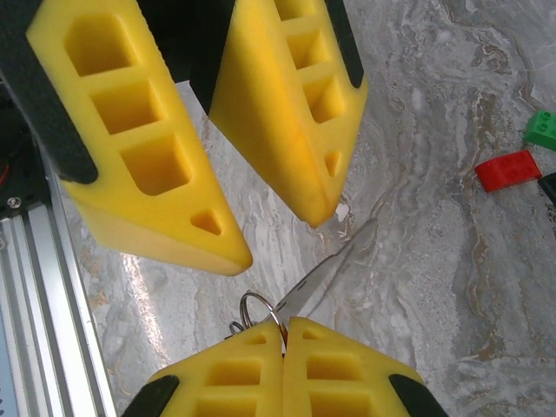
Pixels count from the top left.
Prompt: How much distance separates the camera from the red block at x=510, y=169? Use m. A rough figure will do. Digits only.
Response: 0.37

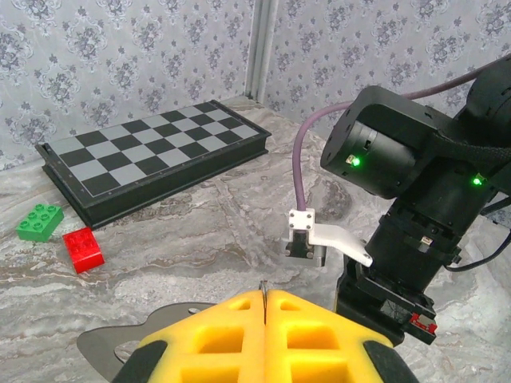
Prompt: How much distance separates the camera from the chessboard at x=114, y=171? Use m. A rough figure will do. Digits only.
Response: 0.46

